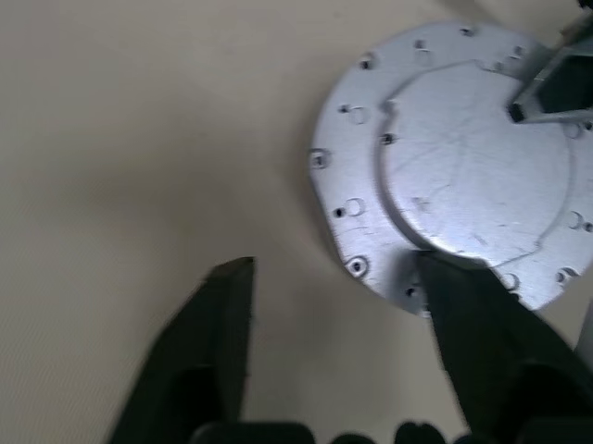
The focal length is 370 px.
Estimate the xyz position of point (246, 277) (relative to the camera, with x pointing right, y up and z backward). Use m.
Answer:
(-0.014, -0.014, -0.099)

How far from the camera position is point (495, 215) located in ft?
0.34

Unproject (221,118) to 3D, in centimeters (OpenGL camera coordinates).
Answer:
(-2.7, 3.9, -13.4)

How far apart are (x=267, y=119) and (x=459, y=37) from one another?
0.227 ft

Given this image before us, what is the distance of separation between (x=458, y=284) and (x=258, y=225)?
6.6 centimetres

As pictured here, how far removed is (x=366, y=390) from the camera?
113 millimetres

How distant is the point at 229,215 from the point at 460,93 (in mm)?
81

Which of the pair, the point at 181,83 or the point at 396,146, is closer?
the point at 396,146

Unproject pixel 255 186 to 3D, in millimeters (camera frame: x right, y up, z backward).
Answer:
(-14, 13, -130)

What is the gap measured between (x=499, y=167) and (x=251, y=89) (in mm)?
91

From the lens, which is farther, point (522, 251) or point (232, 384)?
point (522, 251)

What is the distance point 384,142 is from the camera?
10.1cm

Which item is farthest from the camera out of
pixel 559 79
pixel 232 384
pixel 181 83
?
pixel 181 83

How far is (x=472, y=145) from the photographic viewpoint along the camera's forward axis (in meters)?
0.10

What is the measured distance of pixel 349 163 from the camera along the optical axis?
4.24 inches

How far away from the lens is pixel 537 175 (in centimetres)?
10.6

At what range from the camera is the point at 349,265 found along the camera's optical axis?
0.344 ft

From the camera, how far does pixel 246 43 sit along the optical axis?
0.14m

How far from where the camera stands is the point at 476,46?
4.30 inches

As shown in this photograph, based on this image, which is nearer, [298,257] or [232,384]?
[232,384]

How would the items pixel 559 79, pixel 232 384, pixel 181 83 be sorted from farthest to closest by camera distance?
1. pixel 181 83
2. pixel 559 79
3. pixel 232 384

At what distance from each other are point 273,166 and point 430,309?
7.3 centimetres

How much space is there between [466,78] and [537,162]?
33 mm
